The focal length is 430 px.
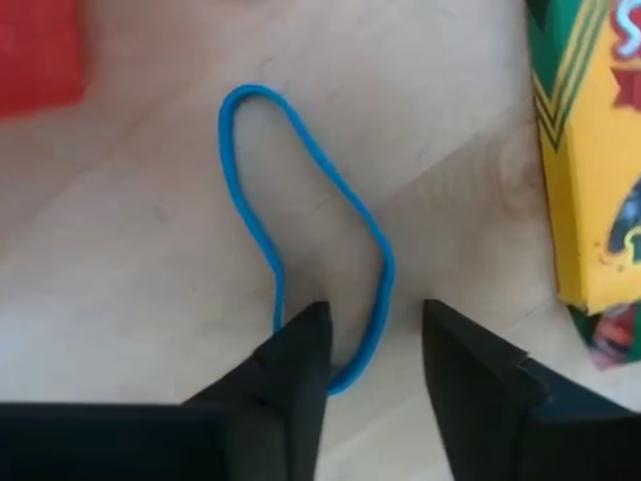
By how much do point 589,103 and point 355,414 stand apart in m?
0.091

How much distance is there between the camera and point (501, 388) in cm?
6.4

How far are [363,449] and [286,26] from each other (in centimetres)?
10.3

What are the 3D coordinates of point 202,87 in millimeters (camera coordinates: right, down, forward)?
(-25, -33, 94)

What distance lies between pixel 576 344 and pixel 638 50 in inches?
2.70

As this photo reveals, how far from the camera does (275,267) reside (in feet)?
0.337

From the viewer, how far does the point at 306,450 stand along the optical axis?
0.074 m

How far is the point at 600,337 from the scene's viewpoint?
0.341ft

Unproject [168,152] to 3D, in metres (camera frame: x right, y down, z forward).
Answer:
(-0.034, -0.019, 0.097)

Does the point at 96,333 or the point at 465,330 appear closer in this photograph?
the point at 465,330

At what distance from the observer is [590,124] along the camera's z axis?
93 millimetres

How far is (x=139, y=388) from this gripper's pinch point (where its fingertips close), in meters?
0.061

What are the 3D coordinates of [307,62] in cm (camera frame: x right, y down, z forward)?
(-0.3, -3.8, 9.2)

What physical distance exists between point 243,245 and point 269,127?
2.7 cm

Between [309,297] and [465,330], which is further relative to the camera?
[309,297]

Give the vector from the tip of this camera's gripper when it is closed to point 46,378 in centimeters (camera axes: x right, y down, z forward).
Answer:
(-8.2, 1.5, 0.0)

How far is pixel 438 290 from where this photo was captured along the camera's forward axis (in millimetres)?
103

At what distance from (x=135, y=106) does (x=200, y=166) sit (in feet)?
0.061

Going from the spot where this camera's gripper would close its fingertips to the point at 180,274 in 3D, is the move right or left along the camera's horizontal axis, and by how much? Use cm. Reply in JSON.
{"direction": "left", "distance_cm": 4.6}

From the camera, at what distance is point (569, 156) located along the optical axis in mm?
95

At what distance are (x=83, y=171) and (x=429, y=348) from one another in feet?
0.286

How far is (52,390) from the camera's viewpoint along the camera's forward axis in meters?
0.110

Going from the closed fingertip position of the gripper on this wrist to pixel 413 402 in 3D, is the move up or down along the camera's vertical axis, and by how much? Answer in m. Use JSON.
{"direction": "down", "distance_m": 0.022}

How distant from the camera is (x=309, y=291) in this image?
0.105 metres
